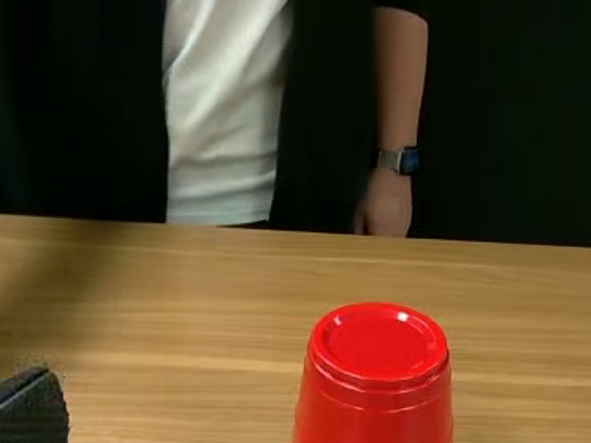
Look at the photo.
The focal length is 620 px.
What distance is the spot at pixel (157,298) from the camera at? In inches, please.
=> Approximately 21.1 in.
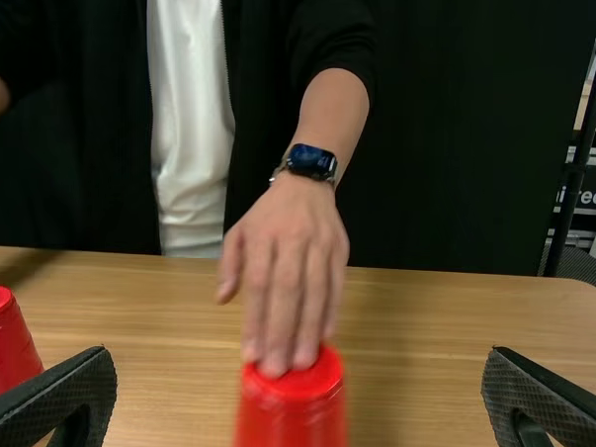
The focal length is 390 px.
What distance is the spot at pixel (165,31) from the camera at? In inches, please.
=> Approximately 22.2 in.
